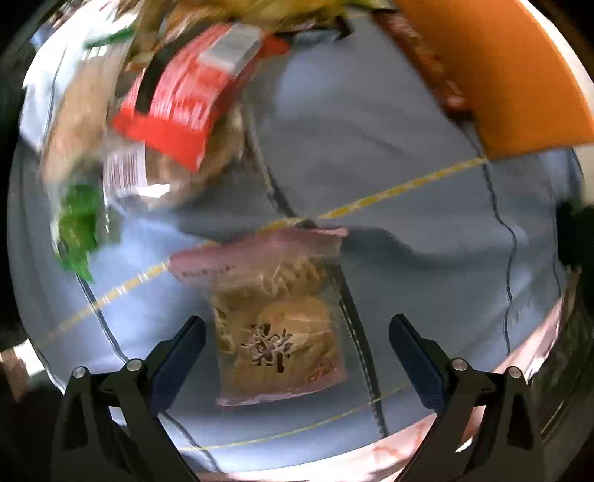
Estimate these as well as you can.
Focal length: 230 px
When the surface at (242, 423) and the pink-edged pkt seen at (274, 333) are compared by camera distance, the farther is the surface at (242, 423).
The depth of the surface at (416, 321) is fourteen centimetres.
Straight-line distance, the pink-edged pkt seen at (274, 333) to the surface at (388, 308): seven centimetres.
